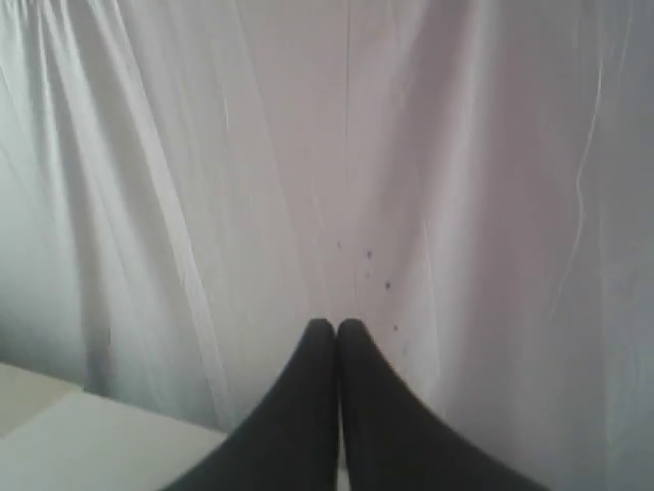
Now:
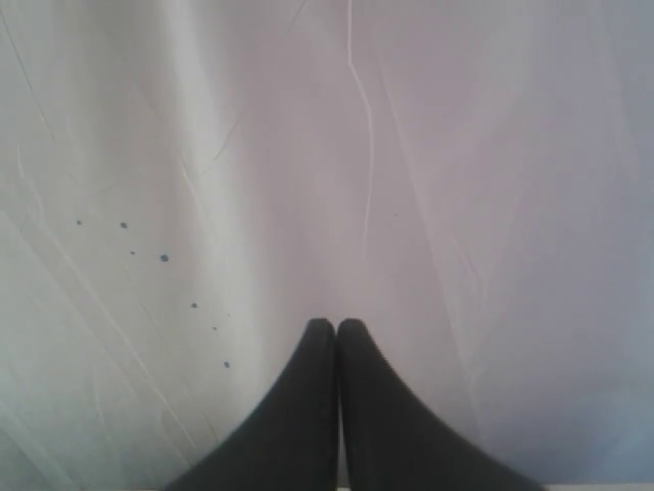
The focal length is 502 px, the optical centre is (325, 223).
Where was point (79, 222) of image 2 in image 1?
[339, 244]
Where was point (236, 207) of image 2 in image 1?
[457, 264]
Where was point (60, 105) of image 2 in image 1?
[360, 168]
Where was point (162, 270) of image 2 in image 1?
[383, 292]
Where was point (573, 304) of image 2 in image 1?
out of view
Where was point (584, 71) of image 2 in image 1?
out of view
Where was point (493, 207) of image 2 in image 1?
out of view
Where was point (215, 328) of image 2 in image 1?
[405, 347]
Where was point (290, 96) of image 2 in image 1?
[527, 201]
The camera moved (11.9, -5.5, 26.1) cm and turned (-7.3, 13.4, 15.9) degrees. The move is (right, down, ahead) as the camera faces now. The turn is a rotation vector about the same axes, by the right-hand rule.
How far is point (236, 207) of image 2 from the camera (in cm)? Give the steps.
Same point in image 1: (457, 264)
Lens distortion: small
Without the rotation = (457, 264) rotated by (7.3, -13.4, -15.9) degrees = (335, 180)
Shift in x = 335 − 236 = 99 px
Pixels from centre = 335 − 325 = 10 px
Depth = (focal length × move right − pixels from centre × move ahead) ÷ shift = (502 × 11.9 − 10 × 26.1) ÷ 99 = (5973.8 − 261) ÷ 99 = 5712.8 ÷ 99 = 57.7 cm
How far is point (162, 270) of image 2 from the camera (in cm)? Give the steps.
Same point in image 1: (383, 292)
Lens distortion: small
Without the rotation = (383, 292) rotated by (7.3, -13.4, -15.9) degrees = (274, 226)
Shift in x = 274 − 162 = 112 px
Pixels from centre = 274 − 325 = -51 px
Depth = (focal length × move right − pixels from centre × move ahead) ÷ shift = (502 × 11.9 − (-51) × 26.1) ÷ 112 = (5973.8 − (-1331.1)) ÷ 112 = 7304.9 ÷ 112 = 65.2 cm
